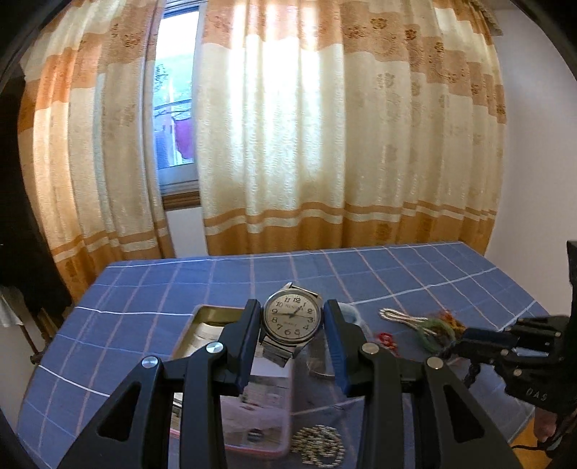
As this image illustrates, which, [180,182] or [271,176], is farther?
[180,182]

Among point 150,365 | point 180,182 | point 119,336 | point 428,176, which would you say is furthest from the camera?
point 428,176

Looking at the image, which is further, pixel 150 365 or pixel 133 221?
pixel 133 221

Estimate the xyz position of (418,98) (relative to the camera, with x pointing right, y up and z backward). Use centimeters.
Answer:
(59.7, 69.9, -72.2)

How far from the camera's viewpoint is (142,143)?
60.0cm

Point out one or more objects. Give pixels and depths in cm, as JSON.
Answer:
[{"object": "silver wristwatch", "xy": [292, 318], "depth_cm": 11.7}, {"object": "open pink tin", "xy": [252, 400], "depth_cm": 22.1}]

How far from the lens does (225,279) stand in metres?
0.449

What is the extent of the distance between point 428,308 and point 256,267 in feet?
1.219

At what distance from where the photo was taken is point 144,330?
30.2 centimetres

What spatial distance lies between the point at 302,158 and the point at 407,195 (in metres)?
0.552

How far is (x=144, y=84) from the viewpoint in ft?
1.657

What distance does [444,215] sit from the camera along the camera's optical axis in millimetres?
1026

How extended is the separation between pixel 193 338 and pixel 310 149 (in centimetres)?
74.7

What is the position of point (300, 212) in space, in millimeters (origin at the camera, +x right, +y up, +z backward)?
(42, 146, -881)

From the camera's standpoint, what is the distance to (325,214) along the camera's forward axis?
899 millimetres

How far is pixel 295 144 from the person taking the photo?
718 millimetres

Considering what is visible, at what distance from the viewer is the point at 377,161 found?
0.809m

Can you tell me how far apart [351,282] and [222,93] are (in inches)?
28.64
